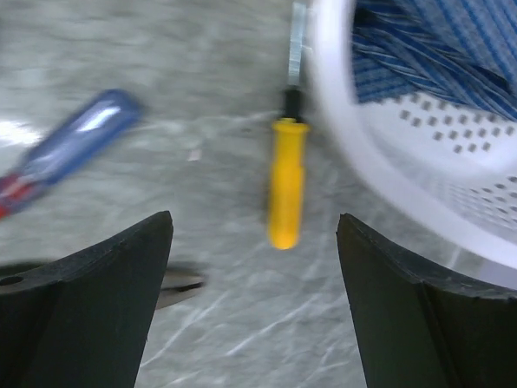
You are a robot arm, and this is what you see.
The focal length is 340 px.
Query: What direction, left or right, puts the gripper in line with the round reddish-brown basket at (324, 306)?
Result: I can't see the round reddish-brown basket here.
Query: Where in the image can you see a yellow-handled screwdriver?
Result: (284, 184)
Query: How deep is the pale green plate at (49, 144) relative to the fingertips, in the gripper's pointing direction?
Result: No pale green plate in view, so I can't say.
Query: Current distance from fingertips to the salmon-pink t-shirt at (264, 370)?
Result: I can't answer that: there isn't a salmon-pink t-shirt in the photo.
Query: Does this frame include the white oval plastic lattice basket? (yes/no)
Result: yes
